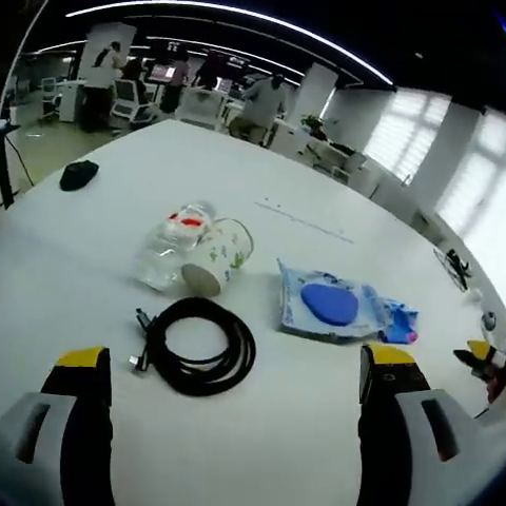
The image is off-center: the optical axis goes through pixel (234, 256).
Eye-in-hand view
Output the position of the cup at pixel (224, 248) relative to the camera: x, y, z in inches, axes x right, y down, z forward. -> (-0.5, -0.2, 9.9)
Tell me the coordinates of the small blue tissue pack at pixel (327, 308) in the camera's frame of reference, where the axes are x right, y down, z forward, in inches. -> (5.4, 3.3, 12.1)
